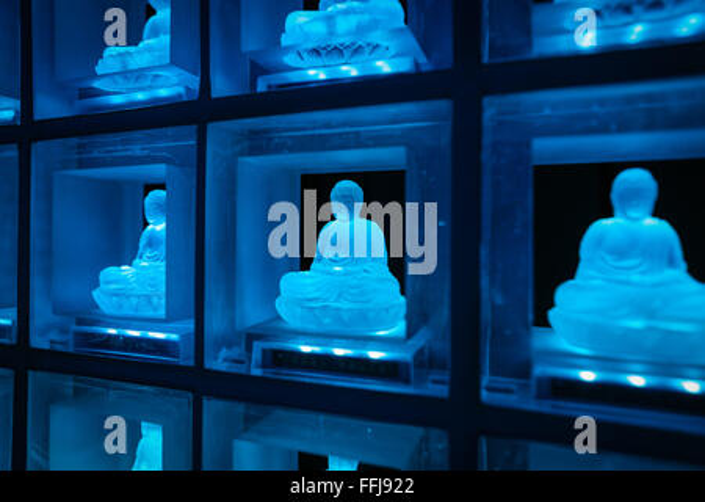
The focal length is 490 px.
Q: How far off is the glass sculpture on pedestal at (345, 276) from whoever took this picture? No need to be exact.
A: 36 cm.
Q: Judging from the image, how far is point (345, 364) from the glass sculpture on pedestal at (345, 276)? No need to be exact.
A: 7 cm.
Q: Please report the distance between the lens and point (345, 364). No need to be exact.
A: 33 cm.
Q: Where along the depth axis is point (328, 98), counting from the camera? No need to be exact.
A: 32 cm.
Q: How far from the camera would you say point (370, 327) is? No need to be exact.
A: 35 cm.
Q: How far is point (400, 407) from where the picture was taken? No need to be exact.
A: 31 cm.
